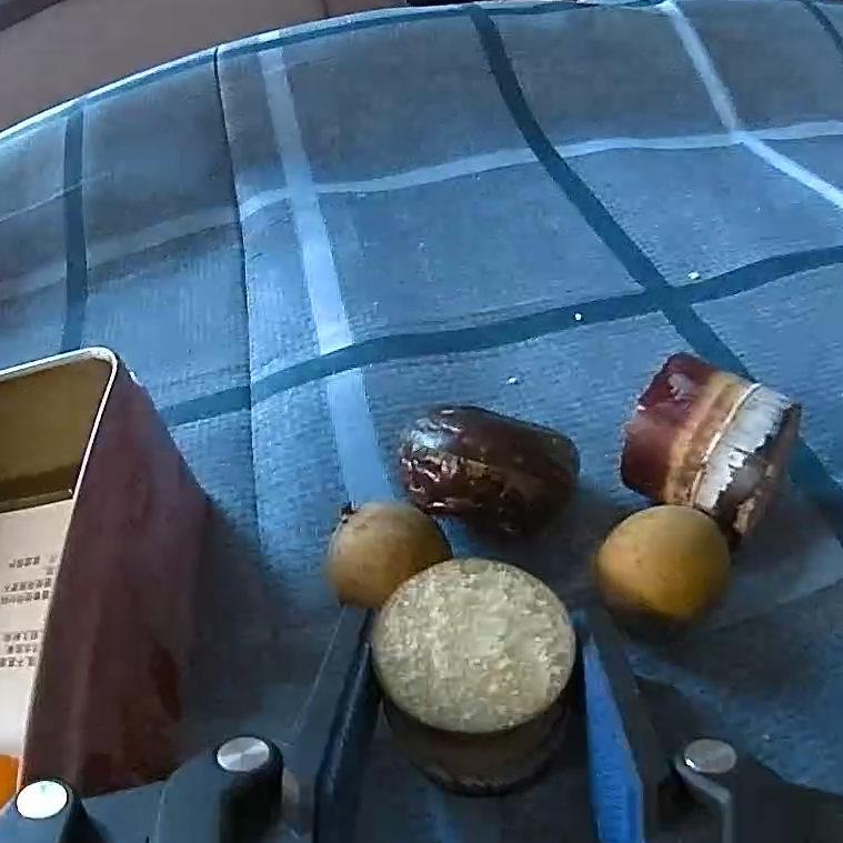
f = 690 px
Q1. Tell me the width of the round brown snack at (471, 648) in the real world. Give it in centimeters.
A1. 3.3

